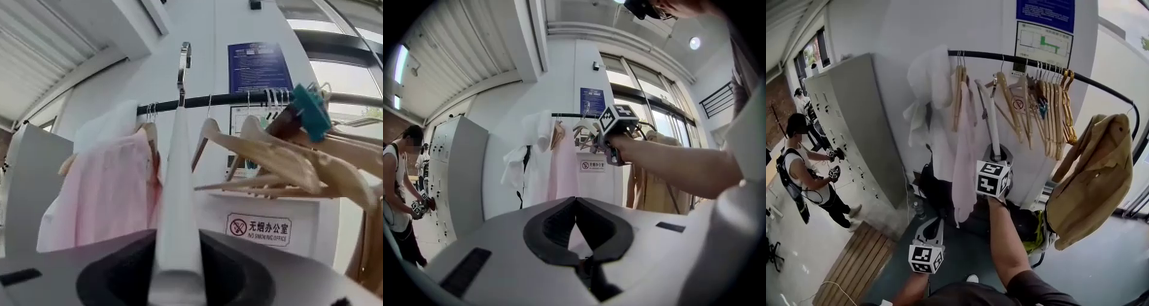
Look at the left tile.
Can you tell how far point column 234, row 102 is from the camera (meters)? 0.32 meters.
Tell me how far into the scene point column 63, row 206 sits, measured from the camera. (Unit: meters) 0.10 meters.
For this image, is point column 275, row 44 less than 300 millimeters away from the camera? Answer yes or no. No.
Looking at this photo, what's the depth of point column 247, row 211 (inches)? 21 inches.
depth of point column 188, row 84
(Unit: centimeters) 80 centimeters.
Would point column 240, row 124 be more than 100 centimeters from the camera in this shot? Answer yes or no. No.
